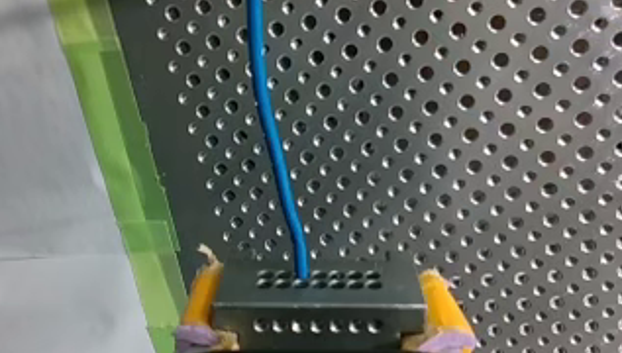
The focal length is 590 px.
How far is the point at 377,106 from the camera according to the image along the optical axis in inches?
13.80

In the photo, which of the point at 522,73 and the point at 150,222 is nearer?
the point at 522,73

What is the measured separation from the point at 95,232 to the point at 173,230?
65mm

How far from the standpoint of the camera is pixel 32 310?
1.615ft

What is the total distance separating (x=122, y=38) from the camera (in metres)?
0.37

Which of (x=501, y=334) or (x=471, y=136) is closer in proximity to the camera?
(x=471, y=136)

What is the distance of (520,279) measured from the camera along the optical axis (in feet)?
1.25

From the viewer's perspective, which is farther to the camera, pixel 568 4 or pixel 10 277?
pixel 10 277

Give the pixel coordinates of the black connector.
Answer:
(316, 293)

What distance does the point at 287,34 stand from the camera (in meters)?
0.34

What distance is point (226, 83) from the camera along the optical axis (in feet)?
1.20

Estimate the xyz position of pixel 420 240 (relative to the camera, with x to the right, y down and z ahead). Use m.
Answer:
(0.071, 0.041, 0.380)

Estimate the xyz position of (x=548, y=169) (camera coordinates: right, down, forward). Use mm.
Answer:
(138, -4, 344)

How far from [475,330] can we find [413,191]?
11.2 centimetres

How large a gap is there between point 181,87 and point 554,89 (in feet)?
0.72

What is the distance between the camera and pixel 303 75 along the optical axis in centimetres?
35.6

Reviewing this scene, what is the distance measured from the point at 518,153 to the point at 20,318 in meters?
0.42

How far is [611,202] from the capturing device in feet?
1.13

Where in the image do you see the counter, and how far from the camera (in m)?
(530, 146), 0.343 m
